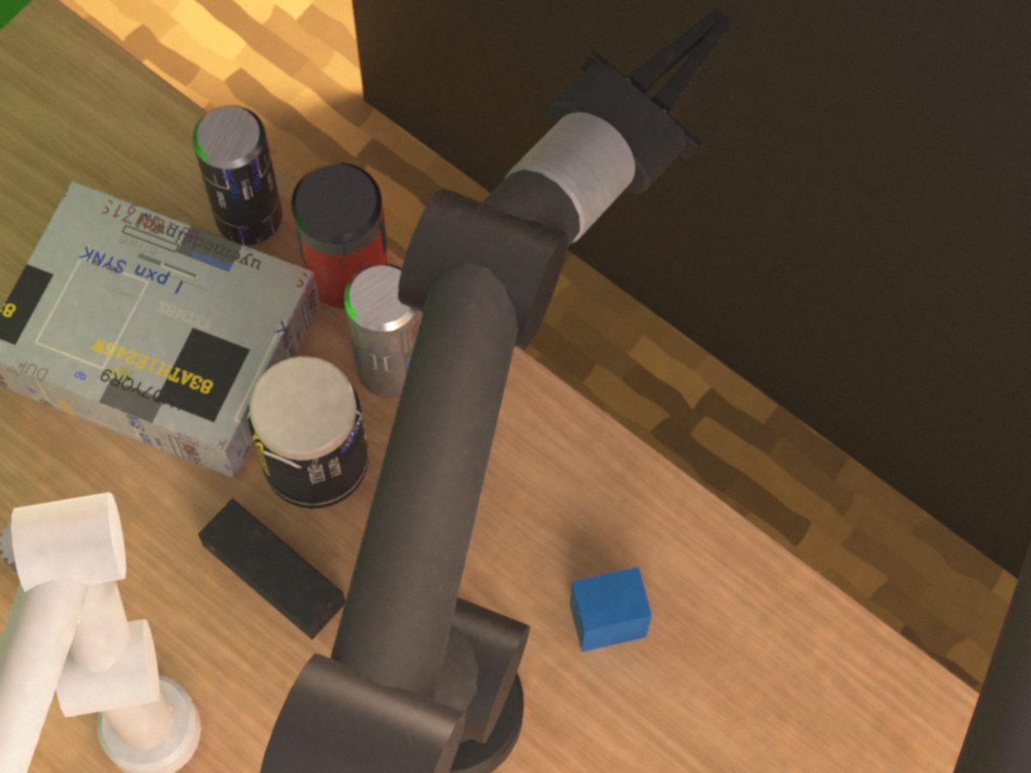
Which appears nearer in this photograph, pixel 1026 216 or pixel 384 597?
pixel 384 597

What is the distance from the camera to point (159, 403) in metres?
1.454

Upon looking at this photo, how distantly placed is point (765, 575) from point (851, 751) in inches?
5.55

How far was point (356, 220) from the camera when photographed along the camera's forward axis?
1.441m

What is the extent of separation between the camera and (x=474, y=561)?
1.473 m

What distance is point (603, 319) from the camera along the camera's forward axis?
2.272 meters

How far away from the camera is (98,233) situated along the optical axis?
1505 millimetres

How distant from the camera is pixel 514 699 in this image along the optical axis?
1.399m

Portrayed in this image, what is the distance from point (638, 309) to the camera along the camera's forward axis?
2.278 metres

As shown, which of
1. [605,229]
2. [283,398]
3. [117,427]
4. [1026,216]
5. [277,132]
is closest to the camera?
[283,398]

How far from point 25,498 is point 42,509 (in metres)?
0.325

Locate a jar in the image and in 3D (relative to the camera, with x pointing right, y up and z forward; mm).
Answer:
(308,432), at (-143, -32, 1386)

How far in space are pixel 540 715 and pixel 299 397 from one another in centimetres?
28.5

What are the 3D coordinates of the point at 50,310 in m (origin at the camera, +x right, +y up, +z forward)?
(-0.344, 0.056, 1.481)

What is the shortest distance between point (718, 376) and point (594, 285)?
0.178 m

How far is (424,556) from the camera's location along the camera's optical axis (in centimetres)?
114.5

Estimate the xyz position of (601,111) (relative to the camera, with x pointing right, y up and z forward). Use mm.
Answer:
(60, 192, 1395)
